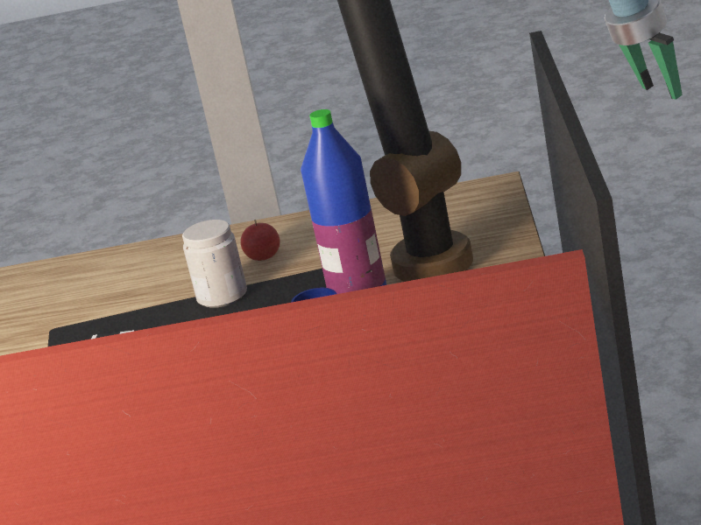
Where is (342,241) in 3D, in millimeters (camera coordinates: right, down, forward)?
(-12, -31, 2427)

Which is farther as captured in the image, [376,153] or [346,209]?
[376,153]

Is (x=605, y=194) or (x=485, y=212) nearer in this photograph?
(x=605, y=194)

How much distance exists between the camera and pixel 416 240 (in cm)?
254.1

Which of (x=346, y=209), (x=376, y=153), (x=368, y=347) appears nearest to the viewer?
(x=368, y=347)

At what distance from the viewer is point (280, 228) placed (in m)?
2.84

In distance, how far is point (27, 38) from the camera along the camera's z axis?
6.73m

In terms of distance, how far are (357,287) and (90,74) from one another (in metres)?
3.87

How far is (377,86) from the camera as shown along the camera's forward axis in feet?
8.04

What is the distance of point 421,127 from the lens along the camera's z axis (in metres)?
2.48

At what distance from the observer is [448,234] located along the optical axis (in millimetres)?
2554

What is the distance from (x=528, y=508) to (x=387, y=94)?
2.216 feet

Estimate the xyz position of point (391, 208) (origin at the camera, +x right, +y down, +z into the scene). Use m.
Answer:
(0.061, -0.080, 2.523)

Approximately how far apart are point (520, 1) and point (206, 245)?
3.60m

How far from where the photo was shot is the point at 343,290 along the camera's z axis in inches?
97.04

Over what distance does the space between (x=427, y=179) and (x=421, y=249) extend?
0.12 metres

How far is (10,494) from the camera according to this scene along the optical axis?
2.07 m
